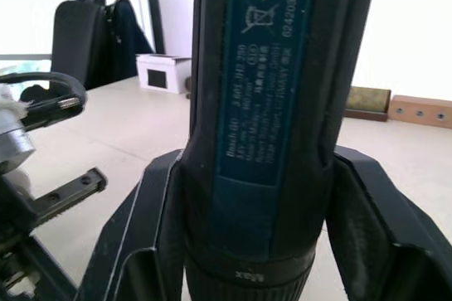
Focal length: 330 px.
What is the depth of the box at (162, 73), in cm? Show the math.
Physical size ~ 7.9 cm
Endpoints: (161, 90), (165, 56)
Apparent size = sqrt((165 - 161)**2 + (90 - 56)**2) = 34 px
Depth = focal length * physical size / apparent size = 330 * 7.9 / 34 = 76.7 cm
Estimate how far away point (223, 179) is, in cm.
7.1
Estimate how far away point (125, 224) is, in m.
0.06
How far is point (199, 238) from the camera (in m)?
0.08
